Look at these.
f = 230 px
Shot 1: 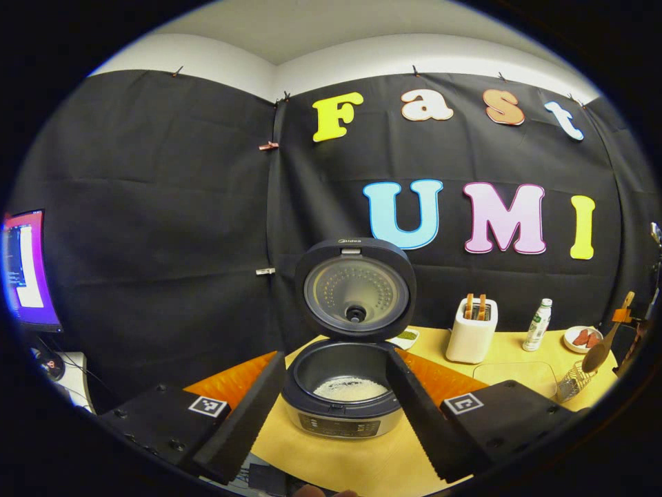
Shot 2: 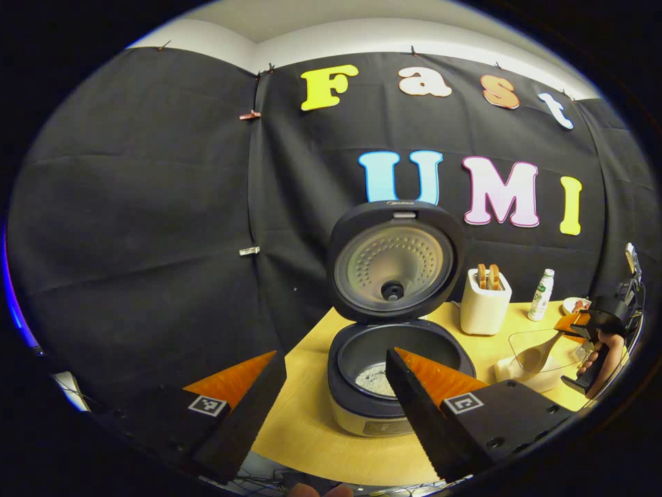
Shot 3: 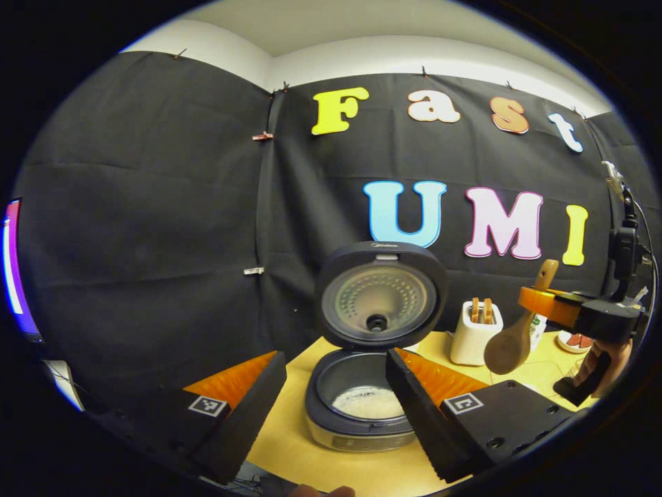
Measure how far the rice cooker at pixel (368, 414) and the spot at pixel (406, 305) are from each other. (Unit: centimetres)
25.8cm
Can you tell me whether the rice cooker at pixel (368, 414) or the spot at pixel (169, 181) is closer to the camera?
the rice cooker at pixel (368, 414)
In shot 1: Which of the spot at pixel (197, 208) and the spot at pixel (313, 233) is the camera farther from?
the spot at pixel (313, 233)
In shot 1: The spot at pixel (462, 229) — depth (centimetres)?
73.7cm
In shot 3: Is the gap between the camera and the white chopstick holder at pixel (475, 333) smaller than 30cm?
nope
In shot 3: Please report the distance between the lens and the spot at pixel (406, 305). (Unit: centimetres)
37.2cm
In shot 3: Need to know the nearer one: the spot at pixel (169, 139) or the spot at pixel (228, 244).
the spot at pixel (169, 139)
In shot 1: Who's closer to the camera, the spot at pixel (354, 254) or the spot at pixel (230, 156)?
the spot at pixel (354, 254)
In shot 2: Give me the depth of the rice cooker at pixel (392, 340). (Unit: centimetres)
39.2cm
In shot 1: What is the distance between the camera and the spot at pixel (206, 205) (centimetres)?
78.5cm
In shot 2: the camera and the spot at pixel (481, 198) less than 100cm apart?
yep
